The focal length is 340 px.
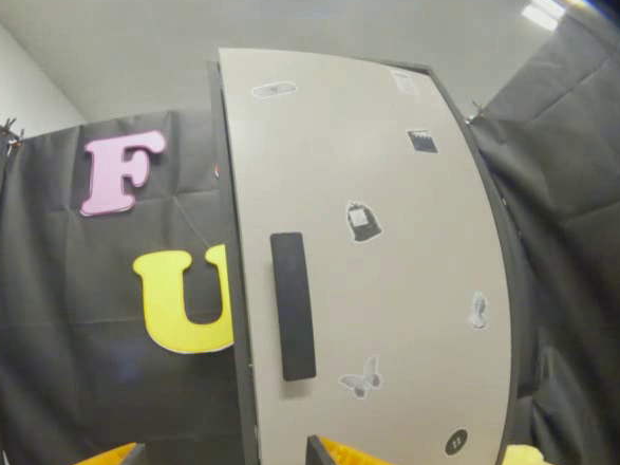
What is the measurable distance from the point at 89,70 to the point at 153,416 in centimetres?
238.3

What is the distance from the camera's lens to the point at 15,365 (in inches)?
24.67

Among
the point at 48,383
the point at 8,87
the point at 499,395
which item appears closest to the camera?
the point at 499,395

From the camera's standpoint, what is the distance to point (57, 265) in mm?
800

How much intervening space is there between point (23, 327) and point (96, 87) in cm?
208.7

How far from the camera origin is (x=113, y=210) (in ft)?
3.039

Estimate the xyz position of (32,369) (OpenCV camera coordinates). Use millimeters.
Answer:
(-782, 427, 645)

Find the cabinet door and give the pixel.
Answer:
(365, 302)

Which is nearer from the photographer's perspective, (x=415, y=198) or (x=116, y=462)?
(x=116, y=462)

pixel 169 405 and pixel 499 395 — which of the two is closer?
pixel 499 395

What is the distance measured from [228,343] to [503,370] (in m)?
0.704

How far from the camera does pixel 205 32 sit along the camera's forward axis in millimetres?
1678

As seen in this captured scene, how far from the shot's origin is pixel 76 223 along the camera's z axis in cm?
87.5

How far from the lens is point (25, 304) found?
27.97 inches

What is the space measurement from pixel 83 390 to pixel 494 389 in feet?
3.176

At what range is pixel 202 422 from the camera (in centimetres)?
75.0

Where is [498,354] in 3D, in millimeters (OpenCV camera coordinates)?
(228, 142, 327)

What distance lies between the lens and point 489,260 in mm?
356
